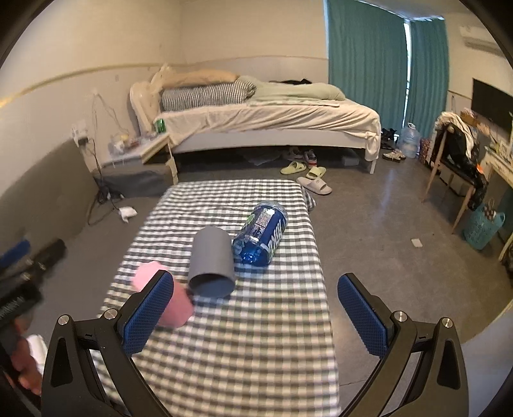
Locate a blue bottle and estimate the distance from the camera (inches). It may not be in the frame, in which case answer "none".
(263, 233), 13 inches
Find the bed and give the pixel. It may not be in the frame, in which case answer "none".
(263, 125)
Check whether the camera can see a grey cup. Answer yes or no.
yes
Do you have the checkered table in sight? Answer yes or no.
yes
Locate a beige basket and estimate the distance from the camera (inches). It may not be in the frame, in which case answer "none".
none
